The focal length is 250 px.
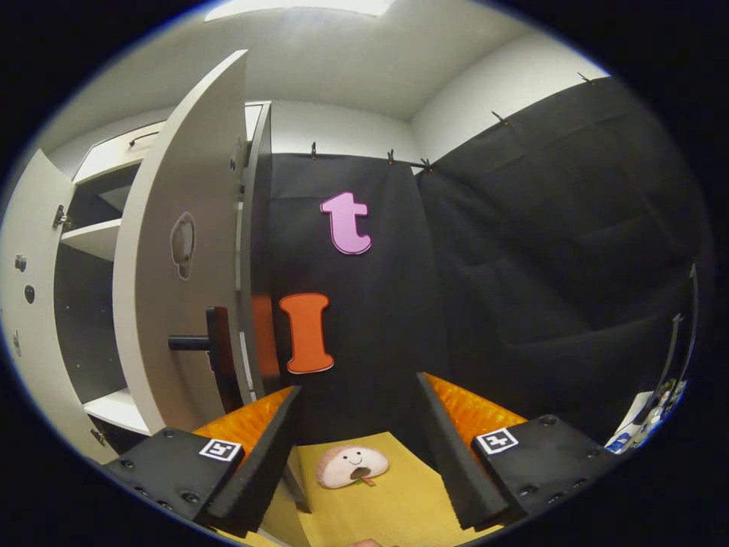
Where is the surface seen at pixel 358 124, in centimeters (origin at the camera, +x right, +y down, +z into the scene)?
(-3.0, -128.9, 152.3)

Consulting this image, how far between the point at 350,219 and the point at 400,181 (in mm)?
357

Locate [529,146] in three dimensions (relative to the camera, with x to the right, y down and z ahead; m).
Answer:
(0.579, -0.500, 0.583)

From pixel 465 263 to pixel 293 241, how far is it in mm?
664

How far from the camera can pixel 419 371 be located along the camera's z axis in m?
0.878

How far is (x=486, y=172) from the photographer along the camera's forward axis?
0.779m

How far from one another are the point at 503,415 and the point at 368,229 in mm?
905

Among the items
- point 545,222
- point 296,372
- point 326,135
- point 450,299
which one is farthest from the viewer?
point 326,135

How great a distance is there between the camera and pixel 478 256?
855 mm

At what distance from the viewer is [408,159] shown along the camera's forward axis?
1.146 metres

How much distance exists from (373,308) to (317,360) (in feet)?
0.966

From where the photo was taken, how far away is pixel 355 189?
96.4 cm

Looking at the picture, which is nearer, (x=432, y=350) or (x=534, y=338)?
(x=534, y=338)

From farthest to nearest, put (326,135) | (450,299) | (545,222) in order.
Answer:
(326,135)
(450,299)
(545,222)

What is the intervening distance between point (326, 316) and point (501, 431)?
30.83 inches

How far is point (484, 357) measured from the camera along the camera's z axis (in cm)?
78.8

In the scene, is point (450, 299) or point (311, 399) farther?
point (450, 299)

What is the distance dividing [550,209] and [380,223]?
0.651 meters

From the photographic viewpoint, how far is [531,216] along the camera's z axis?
2.094 ft

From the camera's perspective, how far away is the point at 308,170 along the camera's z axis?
2.992ft

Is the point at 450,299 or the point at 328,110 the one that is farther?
the point at 328,110

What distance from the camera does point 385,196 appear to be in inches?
39.70

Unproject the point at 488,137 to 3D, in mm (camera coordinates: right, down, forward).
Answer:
(502, -615, 730)
